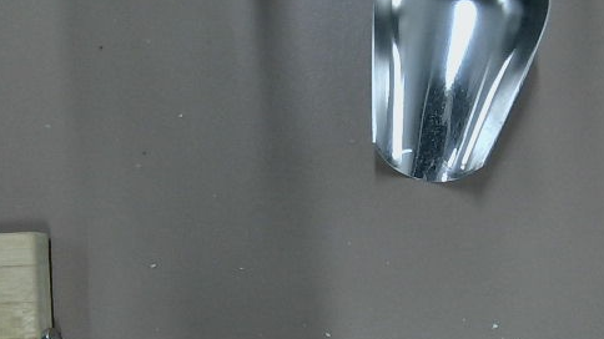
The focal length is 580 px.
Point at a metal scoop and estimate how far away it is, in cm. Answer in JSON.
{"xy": [459, 11], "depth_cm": 32.8}
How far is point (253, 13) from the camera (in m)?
0.364
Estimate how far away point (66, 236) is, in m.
0.367
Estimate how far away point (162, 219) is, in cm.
36.4
